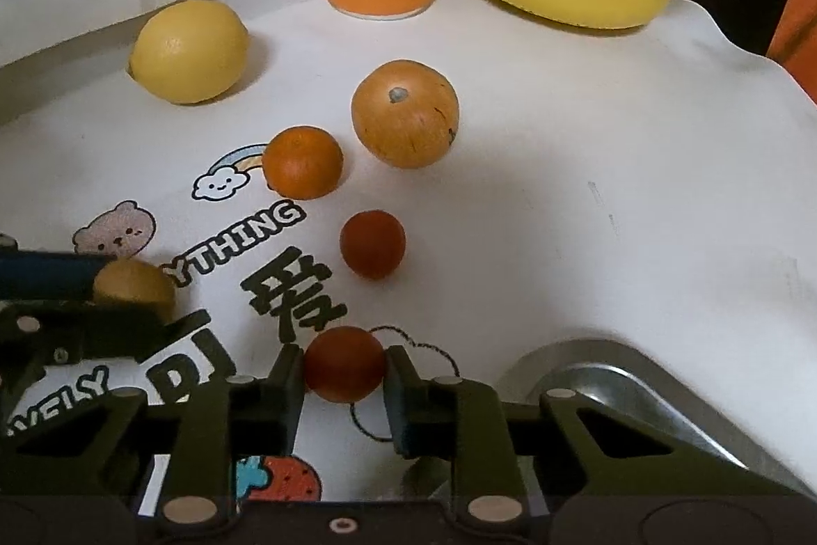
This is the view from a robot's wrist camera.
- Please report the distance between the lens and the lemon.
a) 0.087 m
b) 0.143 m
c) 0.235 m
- c
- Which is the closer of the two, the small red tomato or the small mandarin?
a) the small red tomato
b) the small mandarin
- a
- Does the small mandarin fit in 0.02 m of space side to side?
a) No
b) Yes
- a
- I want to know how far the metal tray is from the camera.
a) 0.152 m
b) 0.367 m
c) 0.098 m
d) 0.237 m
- a
